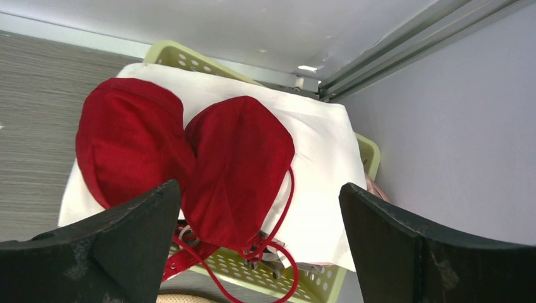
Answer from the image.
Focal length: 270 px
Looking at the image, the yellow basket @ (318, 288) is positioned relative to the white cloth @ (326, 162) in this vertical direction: down.
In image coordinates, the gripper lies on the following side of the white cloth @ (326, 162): left.
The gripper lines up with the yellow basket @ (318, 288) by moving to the right.
